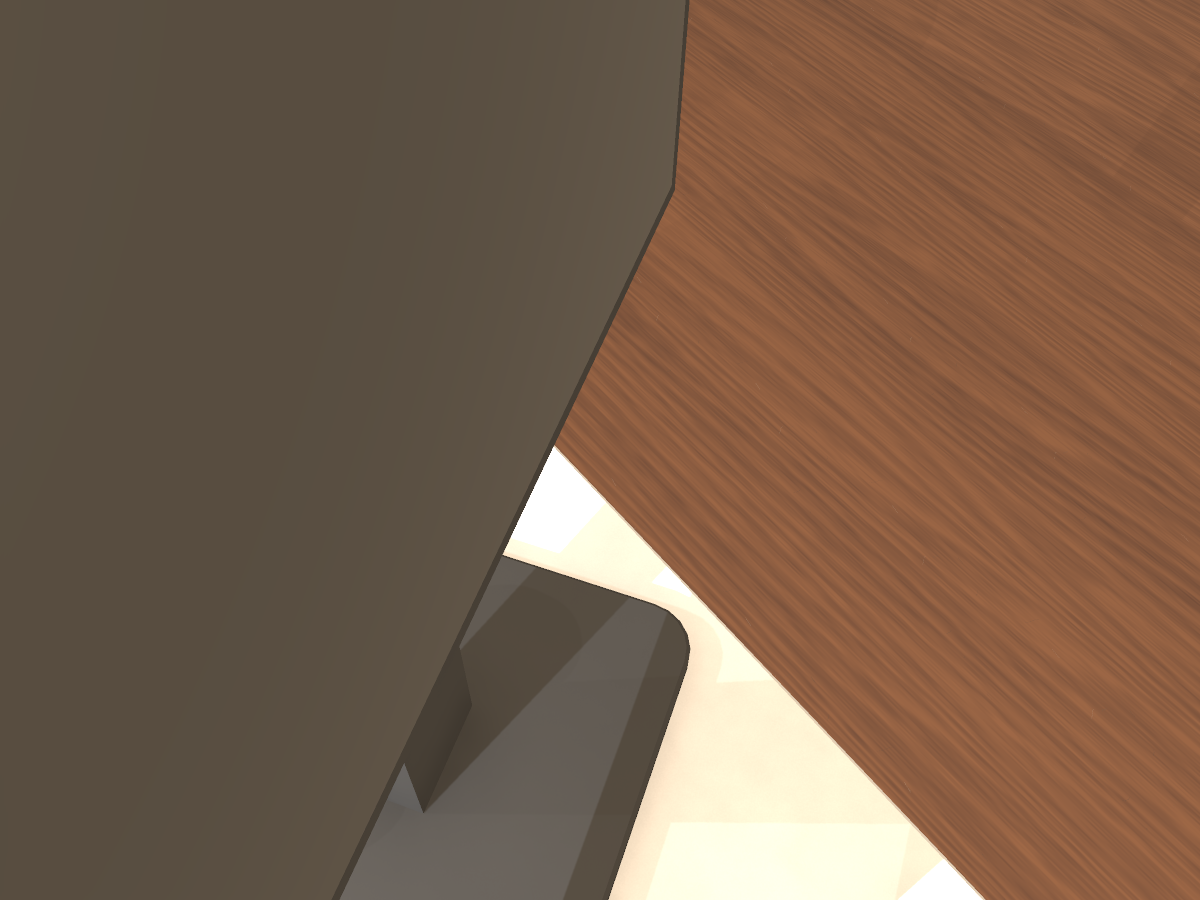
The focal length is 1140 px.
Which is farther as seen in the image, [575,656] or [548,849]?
[575,656]

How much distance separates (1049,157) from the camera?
181.6 cm

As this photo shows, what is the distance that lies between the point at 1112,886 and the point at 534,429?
1.00 m

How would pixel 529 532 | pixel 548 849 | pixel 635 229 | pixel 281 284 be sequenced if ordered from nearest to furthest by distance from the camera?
pixel 281 284, pixel 548 849, pixel 635 229, pixel 529 532

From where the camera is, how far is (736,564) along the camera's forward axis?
1.38 m

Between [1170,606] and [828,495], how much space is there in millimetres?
419

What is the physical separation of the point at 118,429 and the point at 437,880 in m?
0.36

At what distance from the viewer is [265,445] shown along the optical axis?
25.0cm

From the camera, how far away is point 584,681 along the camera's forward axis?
1.808 feet

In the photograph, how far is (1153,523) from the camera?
4.659ft

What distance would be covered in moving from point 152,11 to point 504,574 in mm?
431

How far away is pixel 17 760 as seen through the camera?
19.7 centimetres

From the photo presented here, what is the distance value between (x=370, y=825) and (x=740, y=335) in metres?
1.25

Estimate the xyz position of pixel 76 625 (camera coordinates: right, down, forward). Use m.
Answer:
(-0.093, 0.031, 0.202)

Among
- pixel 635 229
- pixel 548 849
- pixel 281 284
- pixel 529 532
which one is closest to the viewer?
pixel 281 284

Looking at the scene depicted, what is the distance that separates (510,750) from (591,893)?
0.07 meters

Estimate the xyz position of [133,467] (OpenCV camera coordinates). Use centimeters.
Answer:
(-8.4, 0.3, 20.5)

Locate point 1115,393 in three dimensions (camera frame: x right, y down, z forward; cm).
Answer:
(69.8, -7.6, 153.9)

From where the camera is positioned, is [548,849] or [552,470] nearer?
[548,849]

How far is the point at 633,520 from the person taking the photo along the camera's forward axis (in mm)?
1418

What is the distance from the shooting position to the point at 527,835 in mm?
508

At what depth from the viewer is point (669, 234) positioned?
1.71 meters

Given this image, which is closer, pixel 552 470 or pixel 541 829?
pixel 541 829
